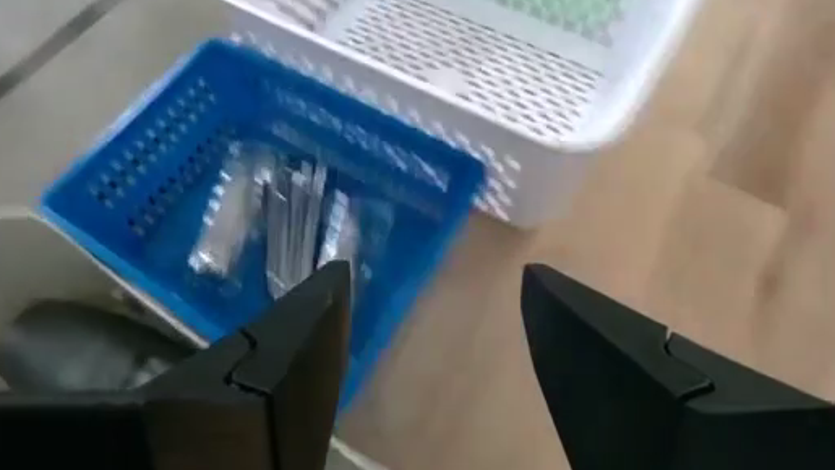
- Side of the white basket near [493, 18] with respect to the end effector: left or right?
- Right.
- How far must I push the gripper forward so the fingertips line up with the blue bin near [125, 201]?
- 131 millimeters.
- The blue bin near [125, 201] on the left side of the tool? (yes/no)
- Yes.
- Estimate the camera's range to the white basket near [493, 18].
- 324 millimeters.
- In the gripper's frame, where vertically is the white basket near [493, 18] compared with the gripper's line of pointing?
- Up: 52 millimeters.
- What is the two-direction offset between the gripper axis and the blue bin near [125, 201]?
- Left: 135 millimeters / down: 27 millimeters.
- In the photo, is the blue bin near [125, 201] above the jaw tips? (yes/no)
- Yes.
